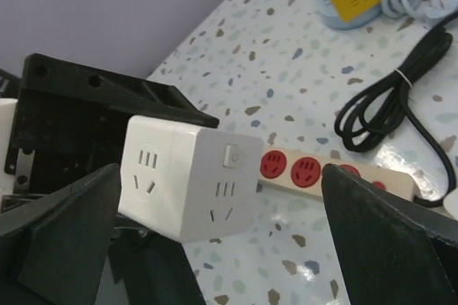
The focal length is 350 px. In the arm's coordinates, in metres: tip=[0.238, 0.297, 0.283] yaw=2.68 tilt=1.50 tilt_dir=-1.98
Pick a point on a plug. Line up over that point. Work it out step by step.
Plug: at (190, 175)
Spot straight below the gripper: (381, 279)
Error right in the picture ≈ -0.021 m
Error up in the picture ≈ 0.007 m
Picture right, in the arm's axes = (cos(yaw), sin(yaw)) = (cos(2.68), sin(2.68)) = (-0.895, 0.445)
Picture up, in the arm's axes = (-sin(yaw), cos(yaw)) = (-0.445, -0.895)
Move = error right × picture right + error up × picture up = -0.021 × (-0.895, 0.445) + 0.007 × (-0.445, -0.895) = (0.016, -0.016) m
Target = tip + move = (0.238, 0.297) + (0.016, -0.016) = (0.254, 0.281) m
Distance to move = √(0.016² + (-0.016)²) = 0.023 m
Lined up already (within 0.02 m)? 0.023 ≥ 0.02, so no
